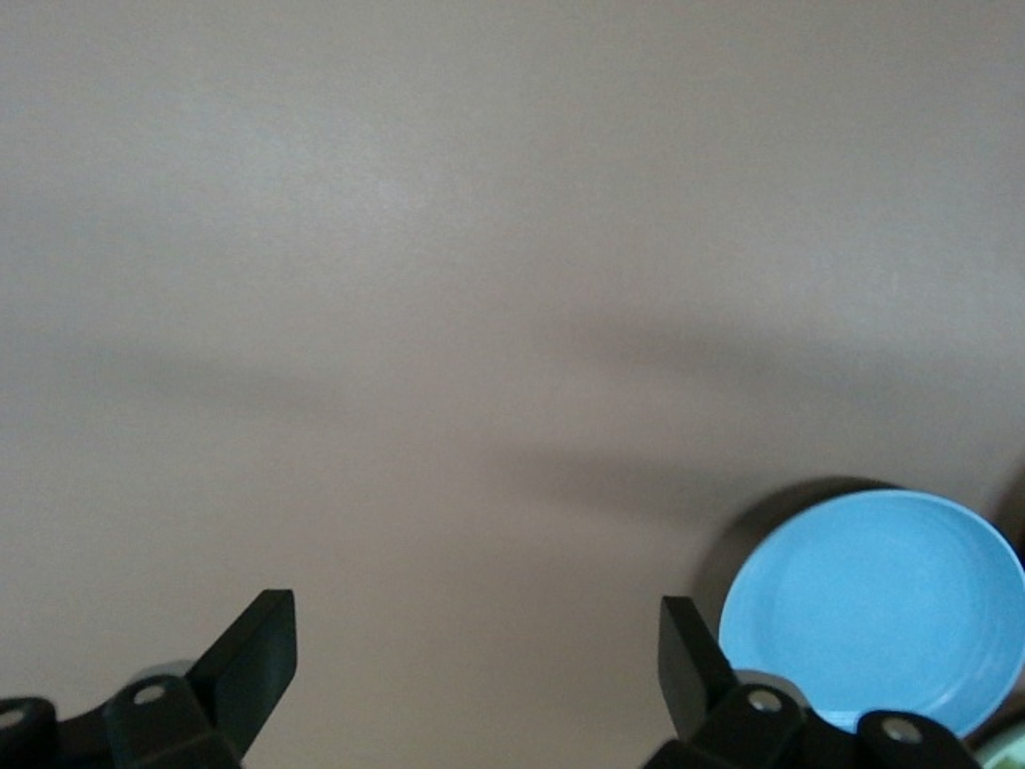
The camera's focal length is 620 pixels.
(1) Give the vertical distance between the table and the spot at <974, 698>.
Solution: 0.018 m
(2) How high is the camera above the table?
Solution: 0.384 m
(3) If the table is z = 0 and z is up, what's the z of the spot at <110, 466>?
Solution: 0.000 m
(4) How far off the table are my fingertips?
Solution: 0.237 m
